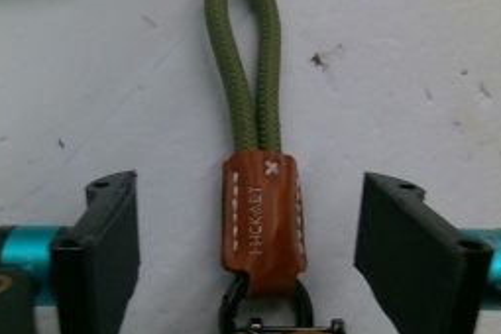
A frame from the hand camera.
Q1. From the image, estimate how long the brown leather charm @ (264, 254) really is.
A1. Maybe 1.5 inches.

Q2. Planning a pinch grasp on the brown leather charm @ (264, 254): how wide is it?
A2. Just about 0.9 inches.

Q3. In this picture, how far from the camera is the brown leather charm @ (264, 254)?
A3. The depth is 4.4 inches.

